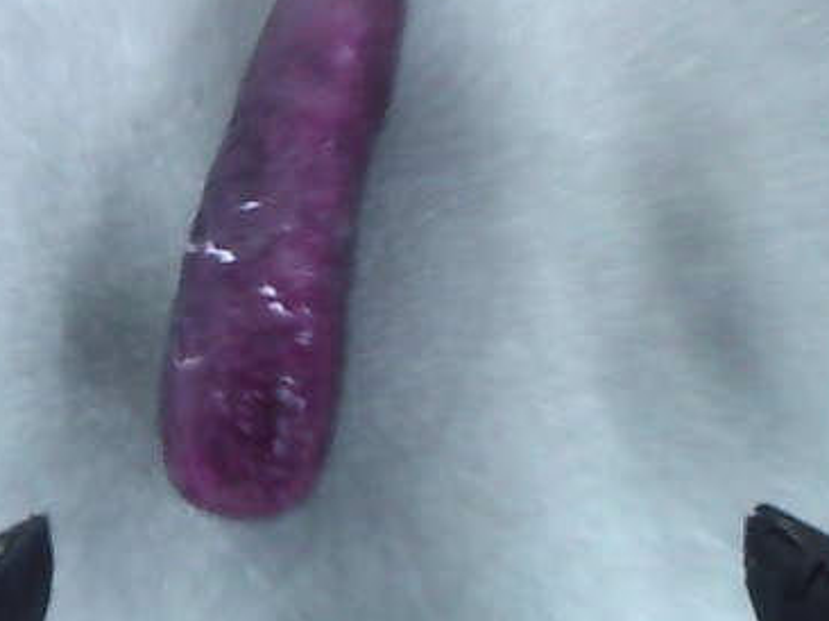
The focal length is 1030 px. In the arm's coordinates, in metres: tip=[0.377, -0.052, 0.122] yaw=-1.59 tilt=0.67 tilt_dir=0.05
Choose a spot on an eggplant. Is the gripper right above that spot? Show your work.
Eggplant: pixel (284, 234)
Where the gripper would land: (429, 598)
Offset right in the image ≈ -0.028 m
Offset up in the image ≈ 0.073 m
Image right, in the arm's axes = (cos(yaw), sin(yaw)) = (cos(-1.59), sin(-1.59)) = (-0.019, -1.000)
Image up, in the arm's axes = (-sin(yaw), cos(yaw)) = (1.000, -0.019)
Move = offset right · image right + offset up · image up = -0.028 · (-0.019, -1.000) + 0.073 · (1.000, -0.019) = (0.074, 0.027) m
Goal = tip + move = (0.377, -0.052) + (0.074, 0.027) = (0.451, -0.025) m
Length of the move = √(0.074² + 0.027²) = 0.079 m
Lined up (within 0.02 m)? 0.079 ≥ 0.02, so no
